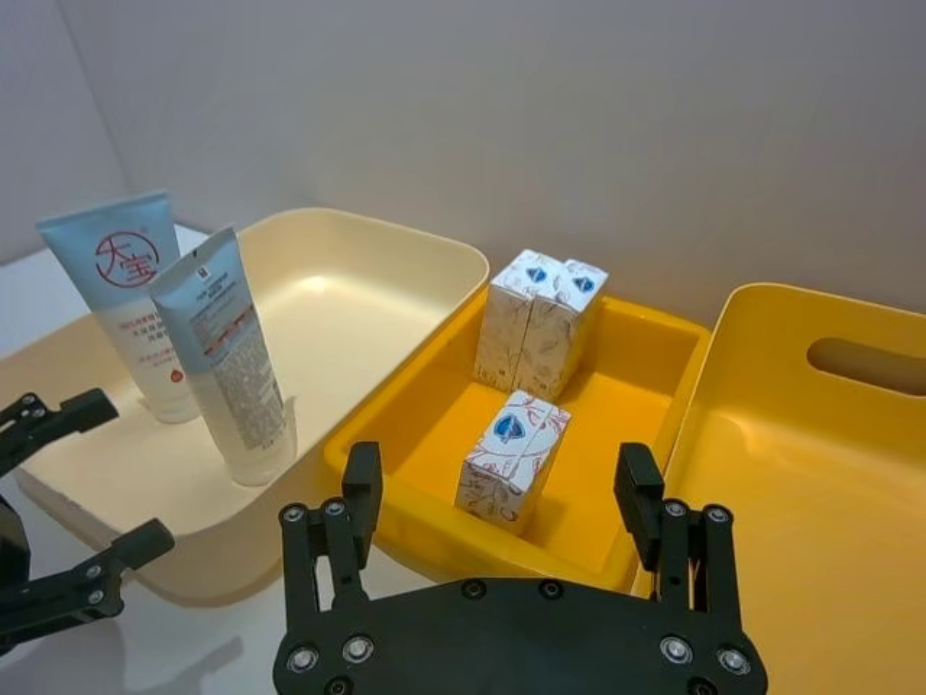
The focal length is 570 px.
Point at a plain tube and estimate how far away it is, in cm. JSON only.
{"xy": [224, 355], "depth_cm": 33.6}
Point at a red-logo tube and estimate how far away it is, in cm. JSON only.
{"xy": [136, 296], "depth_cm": 38.8}
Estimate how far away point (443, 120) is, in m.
0.460
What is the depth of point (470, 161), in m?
0.468
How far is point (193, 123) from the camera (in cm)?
61.9
